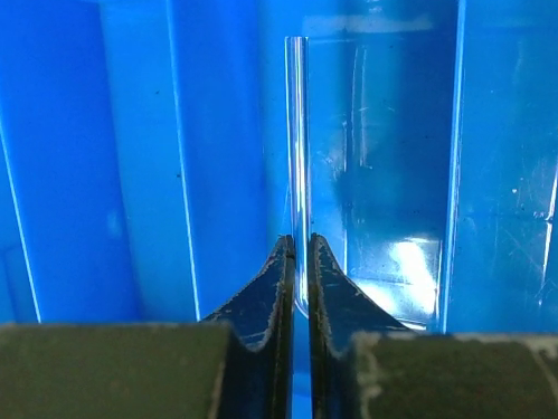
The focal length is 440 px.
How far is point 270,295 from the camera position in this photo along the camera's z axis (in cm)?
9.4

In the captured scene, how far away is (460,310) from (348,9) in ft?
0.424

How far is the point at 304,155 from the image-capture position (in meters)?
0.179

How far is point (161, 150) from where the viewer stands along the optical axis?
0.215 metres

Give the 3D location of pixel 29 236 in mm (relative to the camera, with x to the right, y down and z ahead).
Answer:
(-101, 11, 184)

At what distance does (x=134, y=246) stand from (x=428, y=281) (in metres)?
0.149

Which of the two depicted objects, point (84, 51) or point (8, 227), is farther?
point (8, 227)

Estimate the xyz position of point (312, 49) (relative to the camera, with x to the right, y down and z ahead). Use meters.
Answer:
(0.013, -0.064, 0.172)

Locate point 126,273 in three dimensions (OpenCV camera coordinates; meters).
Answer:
(-0.080, 0.033, 0.238)

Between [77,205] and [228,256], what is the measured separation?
82mm

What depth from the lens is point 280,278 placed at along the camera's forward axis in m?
0.105

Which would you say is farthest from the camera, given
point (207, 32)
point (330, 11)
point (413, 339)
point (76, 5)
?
point (76, 5)

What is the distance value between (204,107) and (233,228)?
49mm

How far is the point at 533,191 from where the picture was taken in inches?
6.13

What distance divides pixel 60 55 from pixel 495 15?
0.173m

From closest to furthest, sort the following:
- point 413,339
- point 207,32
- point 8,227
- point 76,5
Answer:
point 413,339 → point 207,32 → point 76,5 → point 8,227

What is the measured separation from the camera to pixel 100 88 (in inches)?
8.24

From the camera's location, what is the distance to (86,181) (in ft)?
0.683

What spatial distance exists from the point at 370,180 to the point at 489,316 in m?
0.074

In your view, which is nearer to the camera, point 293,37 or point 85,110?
point 293,37

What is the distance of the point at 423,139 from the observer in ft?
0.545

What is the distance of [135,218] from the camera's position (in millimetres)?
231
